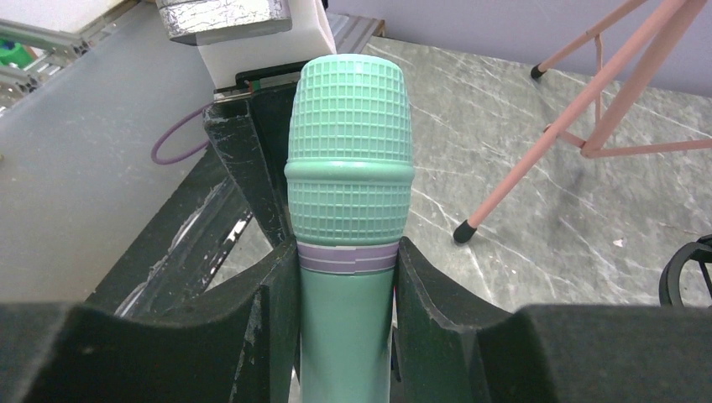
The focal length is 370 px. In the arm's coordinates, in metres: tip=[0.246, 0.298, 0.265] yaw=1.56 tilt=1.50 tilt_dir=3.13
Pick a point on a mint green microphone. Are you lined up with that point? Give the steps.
Mint green microphone: pixel (348, 168)
Spot straight below the gripper: (348, 245)
Error right in the picture ≈ 0.003 m
Error up in the picture ≈ -0.002 m
Picture right, in the arm's axes = (cos(yaw), sin(yaw)) = (cos(1.56), sin(1.56)) = (0.011, 1.000)
Picture up, in the arm's axes = (-sin(yaw), cos(yaw)) = (-1.000, 0.011)
Move = error right × picture right + error up × picture up = 0.003 × (0.011, 1.000) + (-0.002) × (-1.000, 0.011) = (0.002, 0.003) m
Target = tip + move = (0.246, 0.298) + (0.002, 0.003) = (0.248, 0.301) m
Length of the move = √(0.002² + 0.003²) = 0.004 m
Lined up (within 0.02 m)? 0.004 < 0.02, so yes
